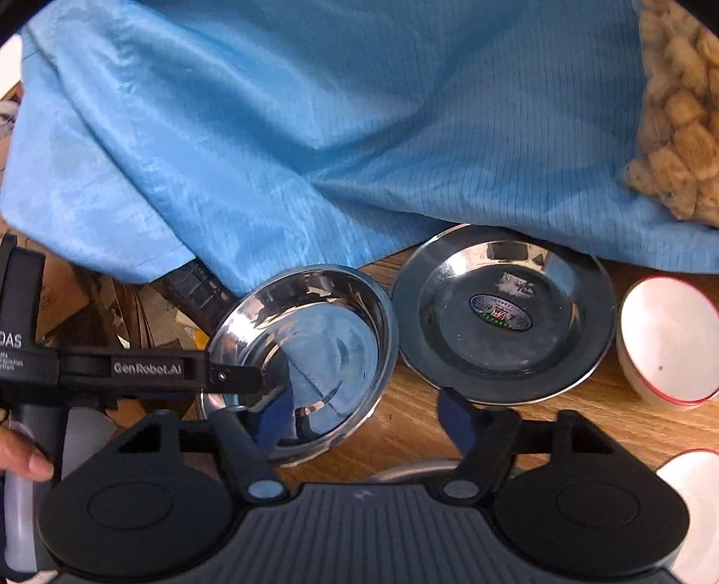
Give me the range from the camera to the surface at (309, 213). (in centimeters) Answer in JSON.
Answer:
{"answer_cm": 28.7}
Find the distance between the surface at (365, 169) and the camera. (in centimeters) Answer in JSON.
Answer:
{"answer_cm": 25.6}
The surface at (586, 116) and the surface at (485, 472): which is further from the camera? Answer in JSON.
Answer:
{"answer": "surface at (586, 116)"}
Estimate the depth separation of the surface at (253, 272) relative to the surface at (198, 103). (in centimeters) Answer in JSON.
Answer:
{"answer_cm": 8.5}
